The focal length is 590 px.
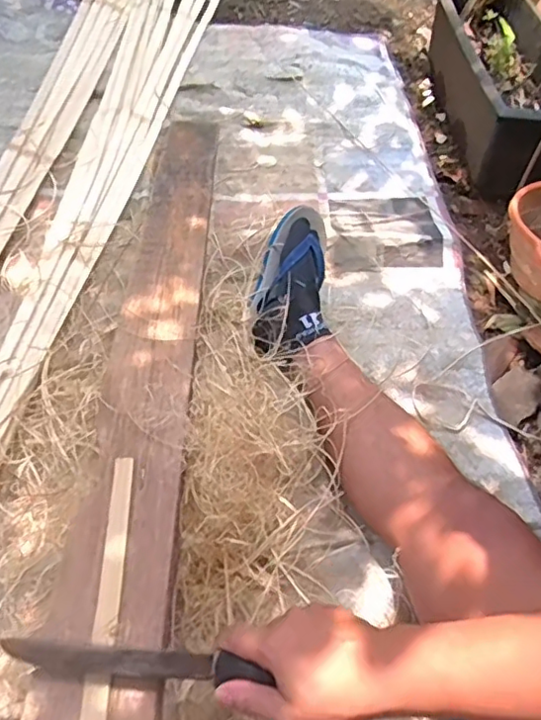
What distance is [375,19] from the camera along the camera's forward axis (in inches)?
60.44

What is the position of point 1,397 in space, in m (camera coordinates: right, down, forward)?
(-0.349, 0.046, 0.806)

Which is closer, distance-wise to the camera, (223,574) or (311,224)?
(223,574)

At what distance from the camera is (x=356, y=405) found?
2.503ft

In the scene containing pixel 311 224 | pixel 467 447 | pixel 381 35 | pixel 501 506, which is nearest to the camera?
pixel 501 506

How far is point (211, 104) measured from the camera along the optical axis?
1296mm

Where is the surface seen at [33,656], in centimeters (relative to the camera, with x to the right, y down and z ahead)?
(-19.5, 24.3, 53.0)

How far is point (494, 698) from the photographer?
41.9 centimetres

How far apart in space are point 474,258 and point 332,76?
600 millimetres

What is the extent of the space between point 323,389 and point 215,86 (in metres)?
0.876

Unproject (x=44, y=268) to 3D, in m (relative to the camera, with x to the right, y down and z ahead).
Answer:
(-0.359, -0.148, 0.957)

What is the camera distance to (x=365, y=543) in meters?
0.728

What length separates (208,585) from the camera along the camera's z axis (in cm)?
66.1

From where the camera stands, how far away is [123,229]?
41.32 inches

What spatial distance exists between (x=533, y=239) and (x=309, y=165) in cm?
49.8

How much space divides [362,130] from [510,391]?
27.08 inches

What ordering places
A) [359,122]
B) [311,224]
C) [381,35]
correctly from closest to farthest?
1. [311,224]
2. [359,122]
3. [381,35]

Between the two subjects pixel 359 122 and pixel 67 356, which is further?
pixel 359 122

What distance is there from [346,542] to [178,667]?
0.267m

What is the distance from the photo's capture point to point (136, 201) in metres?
1.128

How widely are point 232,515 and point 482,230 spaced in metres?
0.782

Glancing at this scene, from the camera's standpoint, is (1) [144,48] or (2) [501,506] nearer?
(2) [501,506]

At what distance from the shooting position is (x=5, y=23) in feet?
4.389
